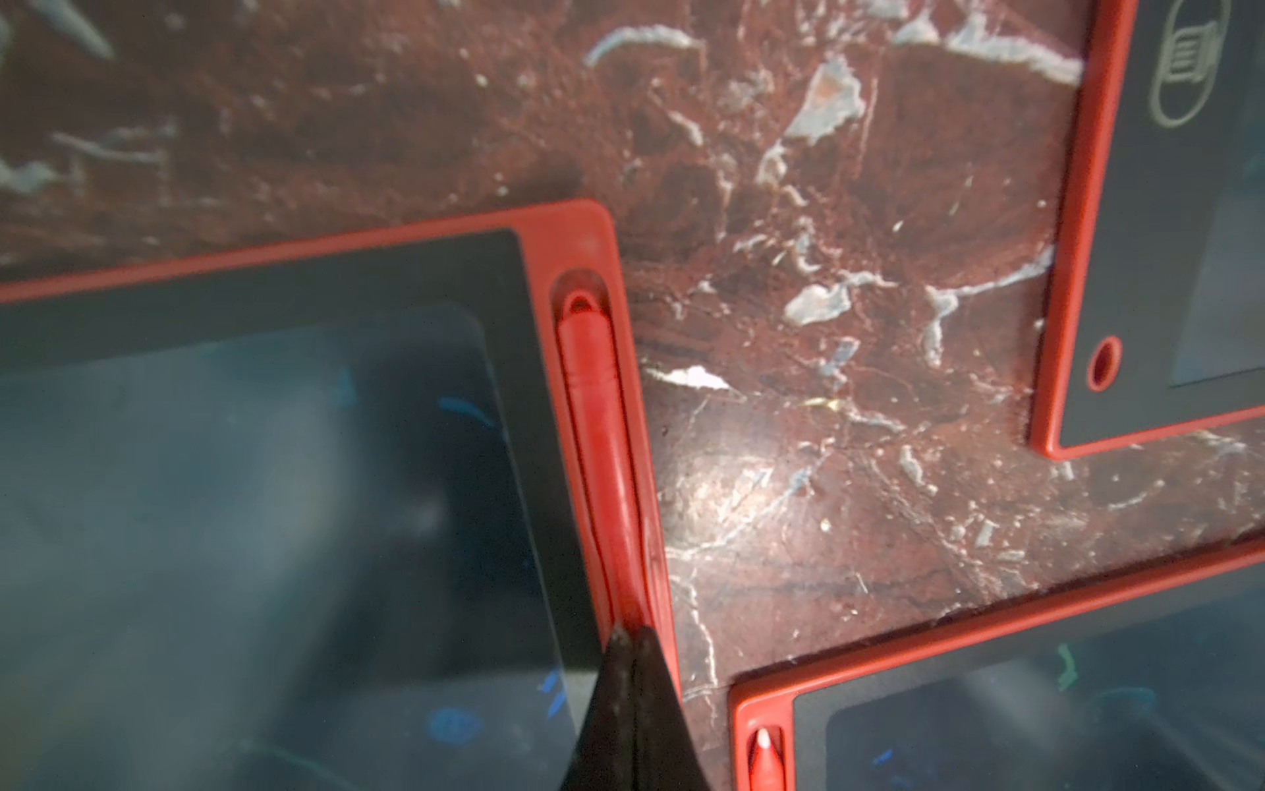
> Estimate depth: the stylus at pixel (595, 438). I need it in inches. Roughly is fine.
3 inches
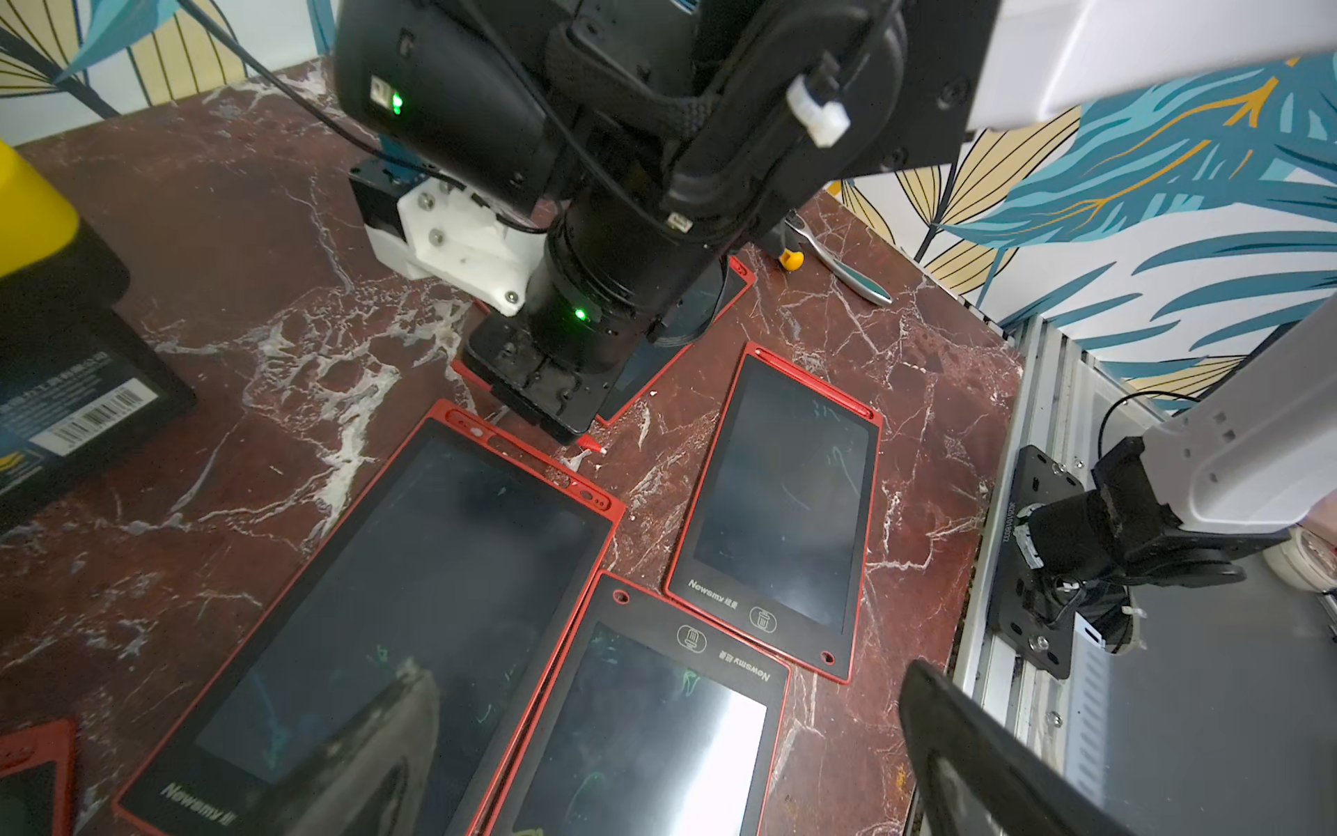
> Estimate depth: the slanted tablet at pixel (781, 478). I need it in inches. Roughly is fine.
15 inches
